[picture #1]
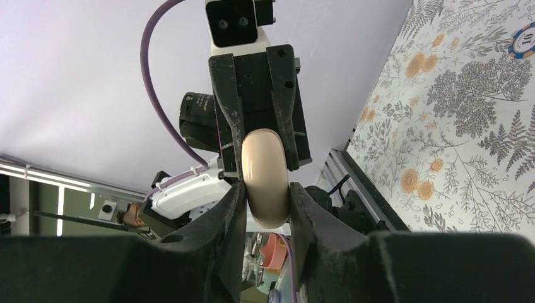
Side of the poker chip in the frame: right.
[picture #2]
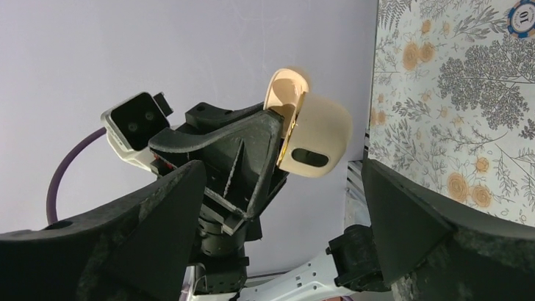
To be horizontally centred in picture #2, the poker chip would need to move left.
